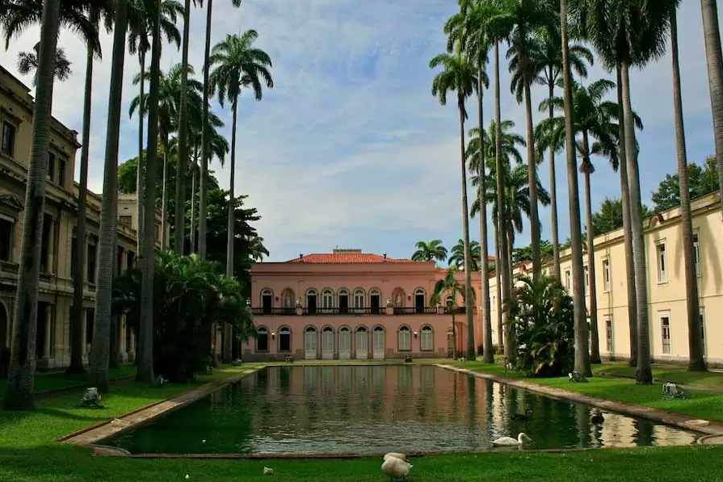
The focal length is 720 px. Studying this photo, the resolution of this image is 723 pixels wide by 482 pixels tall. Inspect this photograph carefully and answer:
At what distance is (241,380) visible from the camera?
108 feet

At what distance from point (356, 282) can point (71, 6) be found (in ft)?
129

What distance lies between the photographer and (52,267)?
34380 millimetres

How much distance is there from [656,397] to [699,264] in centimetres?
1298

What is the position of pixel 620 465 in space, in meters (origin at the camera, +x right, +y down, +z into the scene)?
(3.46, 3.00, 9.59)

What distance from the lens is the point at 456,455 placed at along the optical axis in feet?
35.6

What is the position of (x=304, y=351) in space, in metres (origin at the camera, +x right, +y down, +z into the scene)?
(-4.65, 9.11, 59.11)

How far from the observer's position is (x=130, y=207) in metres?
55.4

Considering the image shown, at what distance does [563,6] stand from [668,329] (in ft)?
52.2

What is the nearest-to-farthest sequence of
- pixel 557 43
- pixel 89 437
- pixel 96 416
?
pixel 89 437, pixel 96 416, pixel 557 43

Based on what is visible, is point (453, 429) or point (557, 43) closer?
point (453, 429)

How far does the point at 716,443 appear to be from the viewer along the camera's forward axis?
11.6 meters

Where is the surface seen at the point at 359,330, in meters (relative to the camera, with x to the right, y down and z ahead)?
(-0.20, 7.45, 59.58)

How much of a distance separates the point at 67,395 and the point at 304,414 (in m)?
7.35

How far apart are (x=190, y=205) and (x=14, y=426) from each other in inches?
2010

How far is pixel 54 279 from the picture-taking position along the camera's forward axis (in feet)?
112

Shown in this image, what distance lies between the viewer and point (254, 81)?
1764 inches

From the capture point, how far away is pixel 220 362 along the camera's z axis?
46.4 m

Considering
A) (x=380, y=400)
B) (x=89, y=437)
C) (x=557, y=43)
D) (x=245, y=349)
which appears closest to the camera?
(x=89, y=437)

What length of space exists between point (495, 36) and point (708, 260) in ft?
45.2

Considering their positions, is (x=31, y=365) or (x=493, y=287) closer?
(x=31, y=365)

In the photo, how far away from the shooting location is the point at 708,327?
2941 cm

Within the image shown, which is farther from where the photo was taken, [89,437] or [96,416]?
[96,416]
